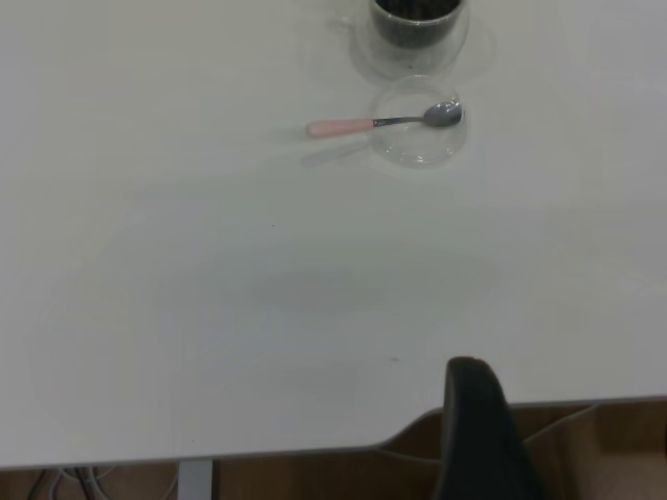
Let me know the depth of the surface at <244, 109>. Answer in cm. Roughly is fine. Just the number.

57

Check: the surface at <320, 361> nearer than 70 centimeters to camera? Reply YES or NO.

YES

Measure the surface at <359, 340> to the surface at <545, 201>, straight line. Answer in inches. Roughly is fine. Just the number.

8

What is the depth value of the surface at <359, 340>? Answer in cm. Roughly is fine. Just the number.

48

